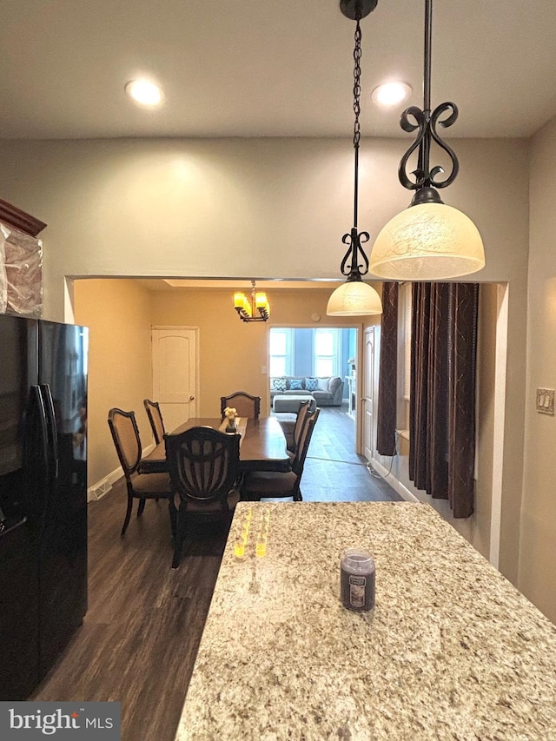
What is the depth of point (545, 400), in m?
2.129
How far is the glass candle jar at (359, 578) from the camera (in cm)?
102.7
